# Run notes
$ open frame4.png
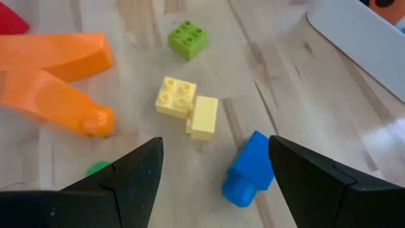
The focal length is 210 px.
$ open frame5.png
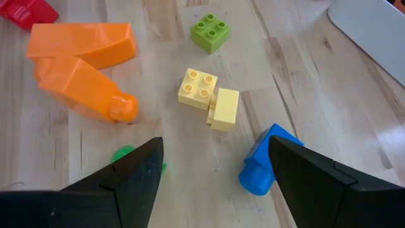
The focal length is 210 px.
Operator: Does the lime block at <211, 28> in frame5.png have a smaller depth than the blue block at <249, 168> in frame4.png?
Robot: no
